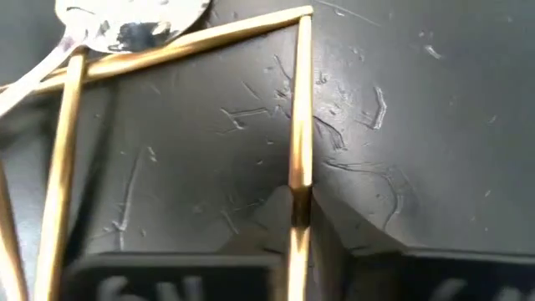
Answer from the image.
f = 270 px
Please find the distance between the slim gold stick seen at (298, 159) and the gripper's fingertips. 2.3 cm
